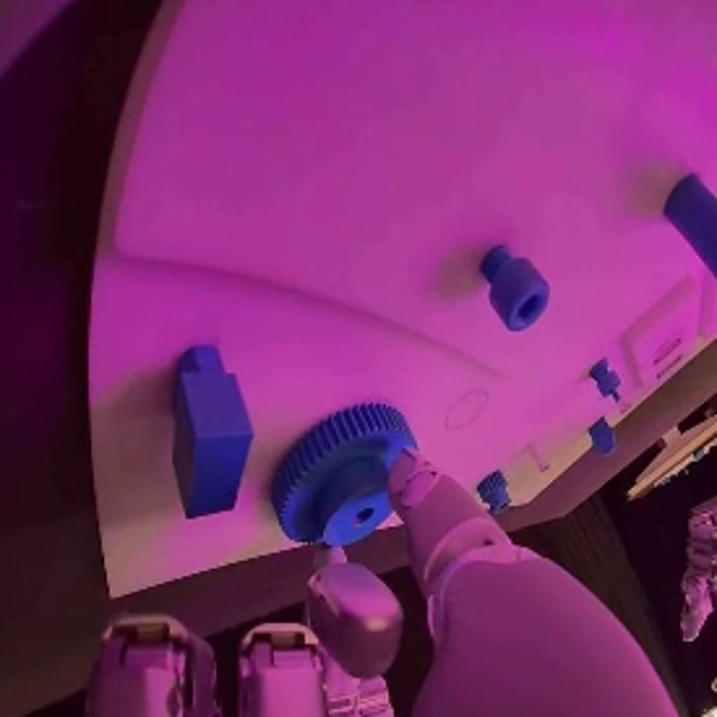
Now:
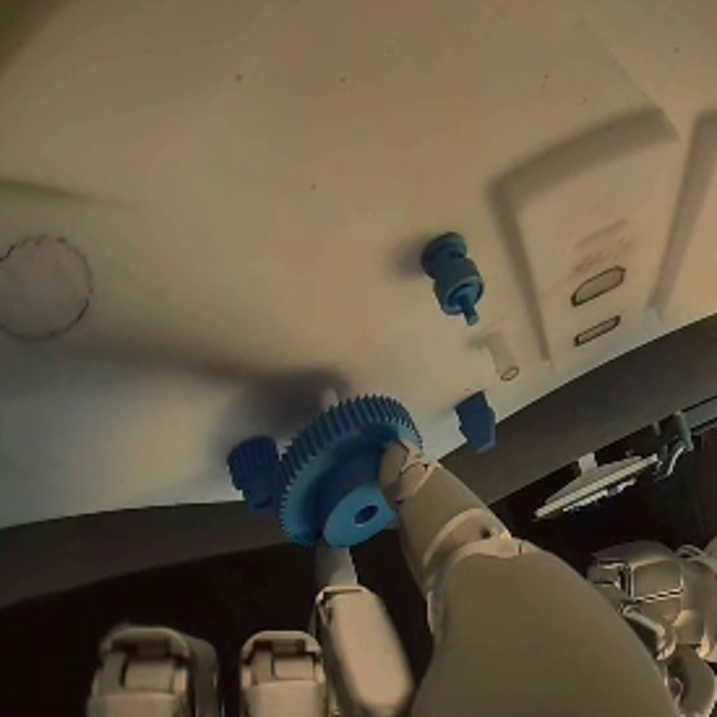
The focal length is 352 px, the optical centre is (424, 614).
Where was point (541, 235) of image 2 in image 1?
[639, 346]
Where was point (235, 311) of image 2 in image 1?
[516, 409]
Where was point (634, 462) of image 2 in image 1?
[716, 421]
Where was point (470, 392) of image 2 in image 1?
[597, 418]
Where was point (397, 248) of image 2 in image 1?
[579, 370]
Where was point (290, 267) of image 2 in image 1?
[541, 388]
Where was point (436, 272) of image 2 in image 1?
[596, 377]
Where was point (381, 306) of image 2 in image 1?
[567, 393]
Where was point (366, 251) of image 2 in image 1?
[568, 375]
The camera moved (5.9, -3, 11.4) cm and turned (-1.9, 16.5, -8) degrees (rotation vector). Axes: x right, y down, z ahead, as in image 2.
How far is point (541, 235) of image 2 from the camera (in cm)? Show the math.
In image 1: (639, 346)
Lens distortion: too large to triangulate
Estimated depth ≈ 7.5 cm
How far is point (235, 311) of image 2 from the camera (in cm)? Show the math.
In image 1: (516, 409)
Lens distortion: too large to triangulate
Estimated depth ≈ 7.0 cm
